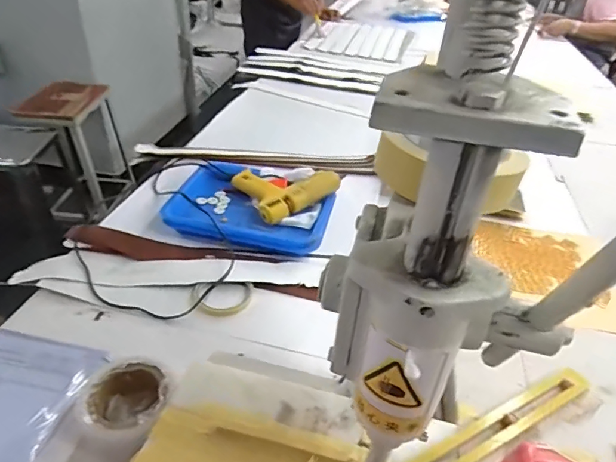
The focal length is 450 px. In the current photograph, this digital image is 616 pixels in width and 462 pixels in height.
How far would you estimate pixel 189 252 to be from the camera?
72.2 centimetres

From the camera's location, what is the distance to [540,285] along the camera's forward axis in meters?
0.72

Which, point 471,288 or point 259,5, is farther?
point 259,5

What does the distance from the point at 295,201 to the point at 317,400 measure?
38.8cm

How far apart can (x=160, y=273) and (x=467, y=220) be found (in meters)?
0.56

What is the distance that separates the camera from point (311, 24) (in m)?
1.82

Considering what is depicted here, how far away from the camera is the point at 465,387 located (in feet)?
1.65

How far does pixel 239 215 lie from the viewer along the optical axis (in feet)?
2.70

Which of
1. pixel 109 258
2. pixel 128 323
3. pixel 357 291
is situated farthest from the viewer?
pixel 109 258

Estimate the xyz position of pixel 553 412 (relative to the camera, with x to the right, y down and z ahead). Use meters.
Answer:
(0.262, 0.194, 0.476)

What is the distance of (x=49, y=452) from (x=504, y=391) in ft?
1.63

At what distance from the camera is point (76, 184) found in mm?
1754

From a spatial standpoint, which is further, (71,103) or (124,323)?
(71,103)

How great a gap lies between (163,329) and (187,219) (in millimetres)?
197

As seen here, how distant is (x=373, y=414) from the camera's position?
0.30 metres

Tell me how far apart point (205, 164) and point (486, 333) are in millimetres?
725

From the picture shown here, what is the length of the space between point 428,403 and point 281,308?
1.317 ft

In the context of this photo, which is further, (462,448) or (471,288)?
(462,448)

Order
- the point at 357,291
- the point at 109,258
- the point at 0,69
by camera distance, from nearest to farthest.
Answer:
the point at 357,291 → the point at 109,258 → the point at 0,69

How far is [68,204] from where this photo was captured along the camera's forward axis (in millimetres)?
1807

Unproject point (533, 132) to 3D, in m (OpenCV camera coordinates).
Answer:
(0.092, -0.040, 0.182)

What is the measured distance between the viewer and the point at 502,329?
0.980 ft

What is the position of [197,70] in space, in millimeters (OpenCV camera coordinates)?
(-619, -901, 2506)
